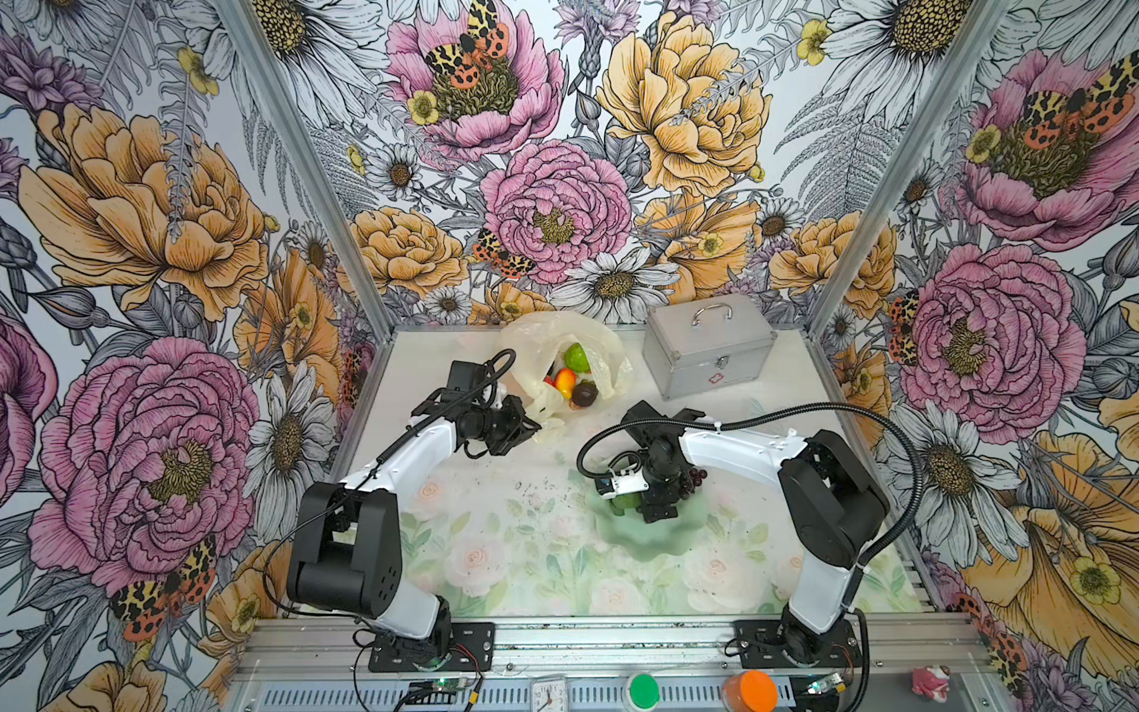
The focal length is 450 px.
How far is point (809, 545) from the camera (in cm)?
52.8
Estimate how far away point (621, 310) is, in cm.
125.6
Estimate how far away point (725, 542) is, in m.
0.871
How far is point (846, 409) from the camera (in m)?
0.539
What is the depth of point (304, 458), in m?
0.917
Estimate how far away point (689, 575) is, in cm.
82.8
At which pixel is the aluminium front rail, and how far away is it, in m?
(548, 648), 0.764 m
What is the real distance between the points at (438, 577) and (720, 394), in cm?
74.1
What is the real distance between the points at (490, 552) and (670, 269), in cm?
78.2
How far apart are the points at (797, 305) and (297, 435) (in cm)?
125.5
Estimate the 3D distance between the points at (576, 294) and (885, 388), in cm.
76.3
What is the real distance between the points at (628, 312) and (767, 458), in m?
0.772
